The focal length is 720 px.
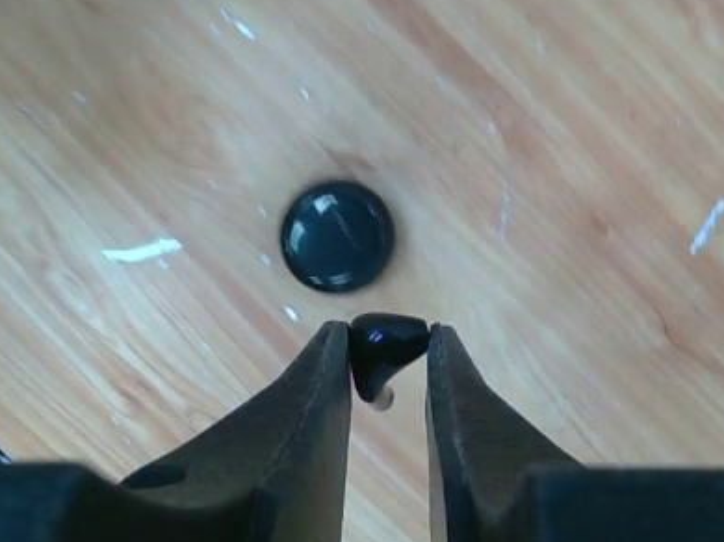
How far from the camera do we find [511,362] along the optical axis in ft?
1.037

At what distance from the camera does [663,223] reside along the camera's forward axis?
1.004 feet

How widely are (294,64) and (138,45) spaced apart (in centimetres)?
6.9

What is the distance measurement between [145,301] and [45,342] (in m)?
0.049

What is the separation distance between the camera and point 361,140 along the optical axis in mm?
316

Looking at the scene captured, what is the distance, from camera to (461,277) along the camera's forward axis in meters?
0.315

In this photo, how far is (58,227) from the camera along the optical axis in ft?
1.082

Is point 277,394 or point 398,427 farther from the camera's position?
point 398,427

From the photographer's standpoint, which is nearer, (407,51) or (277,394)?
(277,394)

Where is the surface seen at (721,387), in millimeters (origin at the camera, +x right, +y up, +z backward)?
(159, -52, -308)

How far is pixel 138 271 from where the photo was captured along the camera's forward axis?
0.328 m

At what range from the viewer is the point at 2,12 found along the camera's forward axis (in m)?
0.326

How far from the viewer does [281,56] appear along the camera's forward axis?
31.6 cm

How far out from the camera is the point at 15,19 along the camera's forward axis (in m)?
0.326

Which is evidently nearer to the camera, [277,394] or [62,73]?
[277,394]

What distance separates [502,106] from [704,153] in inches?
3.58

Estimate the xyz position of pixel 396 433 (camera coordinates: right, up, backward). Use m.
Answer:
(0.016, -0.072, -0.322)

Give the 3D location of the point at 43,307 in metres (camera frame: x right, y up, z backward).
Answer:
(-0.141, -0.016, -0.333)

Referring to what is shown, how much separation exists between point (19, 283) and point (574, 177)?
25.0 cm

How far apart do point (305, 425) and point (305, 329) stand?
9.08 inches

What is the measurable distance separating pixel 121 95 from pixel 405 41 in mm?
127
